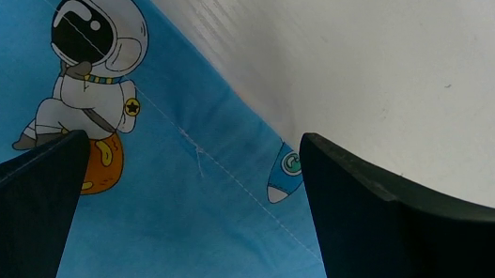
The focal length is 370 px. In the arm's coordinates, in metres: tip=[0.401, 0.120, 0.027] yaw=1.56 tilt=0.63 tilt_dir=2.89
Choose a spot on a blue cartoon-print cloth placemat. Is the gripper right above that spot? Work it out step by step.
Blue cartoon-print cloth placemat: pixel (38, 44)
Where the gripper would land: (190, 131)
Offset right in the picture ≈ -0.058 m
Offset up in the picture ≈ 0.038 m
Picture right, in the arm's axes = (cos(yaw), sin(yaw)) = (cos(1.56), sin(1.56)) = (0.011, 1.000)
Picture up, in the arm's axes = (-sin(yaw), cos(yaw)) = (-1.000, 0.011)
Move = offset right × picture right + offset up × picture up = -0.058 × (0.011, 1.000) + 0.038 × (-1.000, 0.011) = (-0.039, -0.058) m
Target = tip + move = (0.401, 0.120) + (-0.039, -0.058) = (0.362, 0.062) m
Distance to move = √((-0.039)² + (-0.058)²) = 0.070 m
Lined up (within 0.02 m)? 0.070 ≥ 0.02, so no
